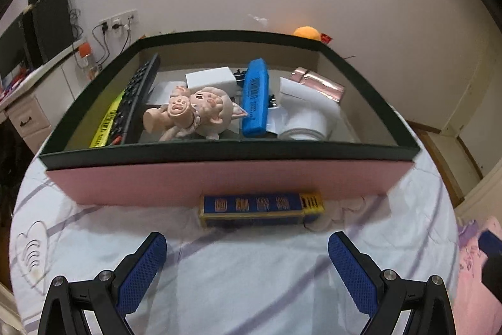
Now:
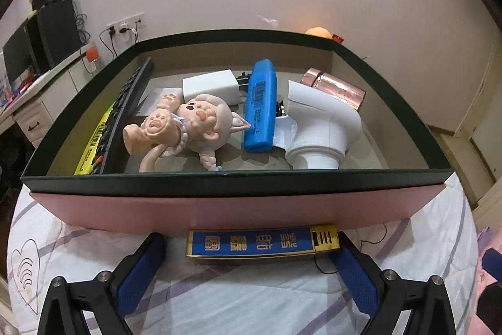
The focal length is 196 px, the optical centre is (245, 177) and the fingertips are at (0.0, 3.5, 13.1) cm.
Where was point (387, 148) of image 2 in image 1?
[364, 136]
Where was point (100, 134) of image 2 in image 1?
[111, 120]
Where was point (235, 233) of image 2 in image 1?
[239, 197]
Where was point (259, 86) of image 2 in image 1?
[254, 82]
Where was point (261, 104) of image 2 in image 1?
[256, 97]
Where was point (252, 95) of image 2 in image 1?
[248, 89]
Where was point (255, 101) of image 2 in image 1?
[251, 94]
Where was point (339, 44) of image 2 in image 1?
[325, 45]
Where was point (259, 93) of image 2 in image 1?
[254, 87]
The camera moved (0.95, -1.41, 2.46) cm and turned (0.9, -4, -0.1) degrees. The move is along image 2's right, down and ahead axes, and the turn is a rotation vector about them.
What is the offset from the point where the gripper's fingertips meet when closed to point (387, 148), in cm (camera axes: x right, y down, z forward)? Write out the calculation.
In image 1: (364, 136)
Lens distortion: too large to triangulate
Depth by eye ≈ 13.9 cm
Right of the camera ≈ 12.5 cm
Down from the camera ≈ -2.5 cm
Offset = (right, down, depth) − fingertips = (12.5, -2.5, 13.9) − (0.0, 3.5, 13.1) = (12.5, -6.0, 0.8) cm
Between the fingers? no
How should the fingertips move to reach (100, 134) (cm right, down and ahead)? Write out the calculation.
In image 1: (111, 120)
Lens distortion: too large to triangulate
Depth by eye ≈ 13.7 cm
Right of the camera ≈ -13.0 cm
Down from the camera ≈ -3.8 cm
Offset = (right, down, depth) − fingertips = (-13.0, -3.8, 13.7) − (0.0, 3.5, 13.1) = (-13.0, -7.3, 0.6) cm
Between the fingers? no
